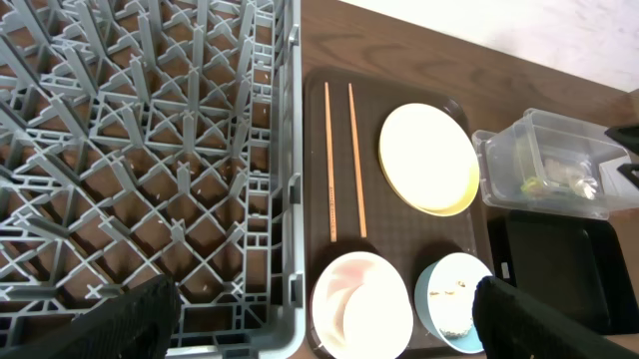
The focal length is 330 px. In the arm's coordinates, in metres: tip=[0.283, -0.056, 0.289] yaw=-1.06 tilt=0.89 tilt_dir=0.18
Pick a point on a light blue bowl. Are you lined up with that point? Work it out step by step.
Light blue bowl: at (457, 262)
Going straight down, the gripper lands at: (220, 300)
Error right in the picture ~ 0.309 m
Error up in the picture ~ 0.053 m
Picture right, in the arm's axes = (cos(yaw), sin(yaw)) = (cos(-1.06), sin(-1.06)) = (0.489, -0.872)
Picture up, in the arm's axes = (-sin(yaw), cos(yaw)) = (0.872, 0.489)
Move = error right * picture right + error up * picture up = 0.309 * (0.489, -0.872) + 0.053 * (0.872, 0.489) = (0.197, -0.244) m
New position = tip + move = (0.283, -0.056) + (0.197, -0.244) = (0.480, -0.300) m
Length of the move = sqrt(0.197**2 + (-0.244)**2) = 0.314 m
Lined up (within 0.02 m)? 0.314 >= 0.02, so no
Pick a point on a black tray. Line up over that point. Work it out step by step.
Black tray: at (413, 237)
Going straight down, the gripper lands at: (220, 300)
Error right in the picture ~ 0.258 m
Error up in the picture ~ 0.088 m
Picture right, in the arm's axes = (cos(yaw), sin(yaw)) = (cos(-1.06), sin(-1.06)) = (0.489, -0.872)
Picture up, in the arm's axes = (-sin(yaw), cos(yaw)) = (0.872, 0.489)
Move = error right * picture right + error up * picture up = 0.258 * (0.489, -0.872) + 0.088 * (0.872, 0.489) = (0.203, -0.182) m
New position = tip + move = (0.283, -0.056) + (0.203, -0.182) = (0.486, -0.238) m
Length of the move = sqrt(0.203**2 + (-0.182)**2) = 0.273 m
Lined up before the move (within 0.02 m)? 0.273 >= 0.02, so no
